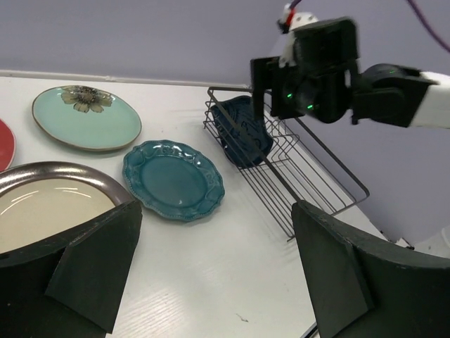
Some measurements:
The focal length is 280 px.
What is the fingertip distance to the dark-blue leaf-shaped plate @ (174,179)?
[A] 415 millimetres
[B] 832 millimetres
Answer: A
